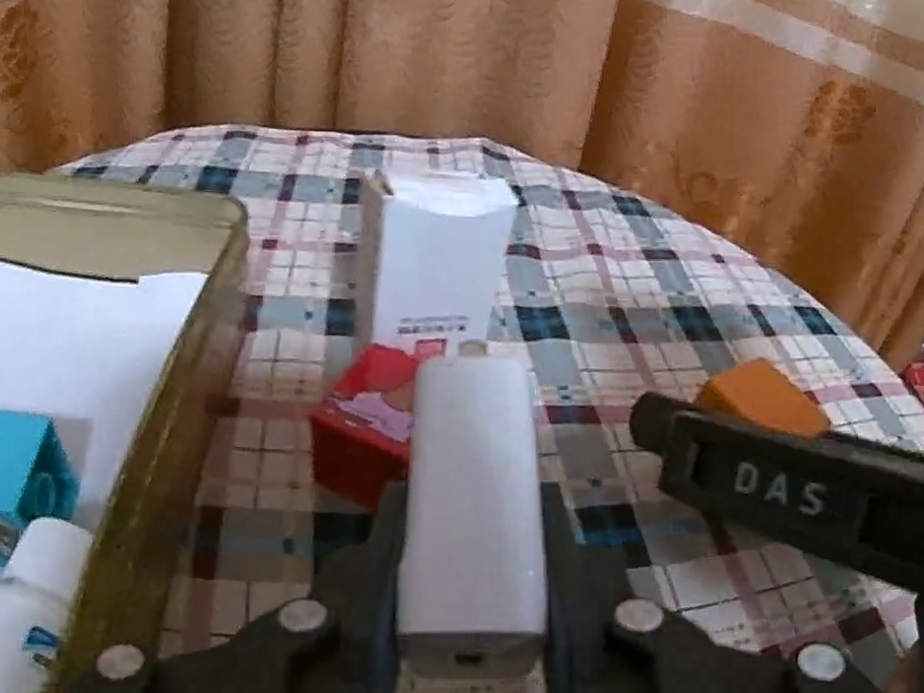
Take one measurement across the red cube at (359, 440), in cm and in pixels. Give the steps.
Real span ~ 4.8 cm
Edges: (353, 500), (369, 345)
Span in the image = sqrt((369 - 353)**2 + (500 - 345)**2) = 156 px
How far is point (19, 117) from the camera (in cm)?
35.1
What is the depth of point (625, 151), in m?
0.47
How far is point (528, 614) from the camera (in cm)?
7.8
